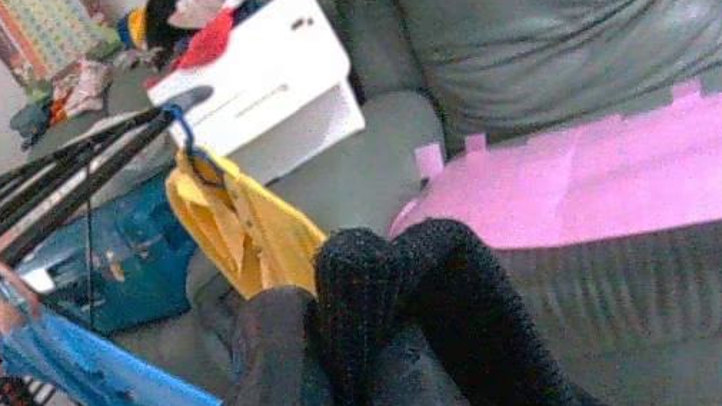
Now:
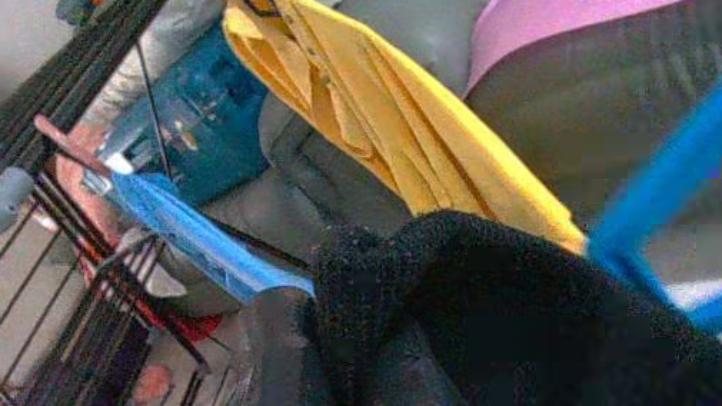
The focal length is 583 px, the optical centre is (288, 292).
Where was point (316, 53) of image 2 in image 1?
[253, 226]
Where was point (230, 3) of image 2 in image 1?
[181, 169]
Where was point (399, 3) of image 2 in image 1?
[330, 194]
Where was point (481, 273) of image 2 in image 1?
on the gripper
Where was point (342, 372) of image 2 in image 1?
on the gripper
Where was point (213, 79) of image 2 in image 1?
[152, 221]
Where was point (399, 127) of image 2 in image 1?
hidden
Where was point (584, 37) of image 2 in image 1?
hidden
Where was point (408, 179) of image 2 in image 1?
hidden
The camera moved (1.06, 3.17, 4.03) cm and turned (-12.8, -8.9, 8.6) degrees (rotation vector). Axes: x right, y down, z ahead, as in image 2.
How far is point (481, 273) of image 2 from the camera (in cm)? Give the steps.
In image 1: it moves with the camera, so can't triangulate
Estimated depth ~ 9.1 cm
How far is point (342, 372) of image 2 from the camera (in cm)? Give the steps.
In image 1: it moves with the camera, so can't triangulate
Estimated depth ~ 7.0 cm
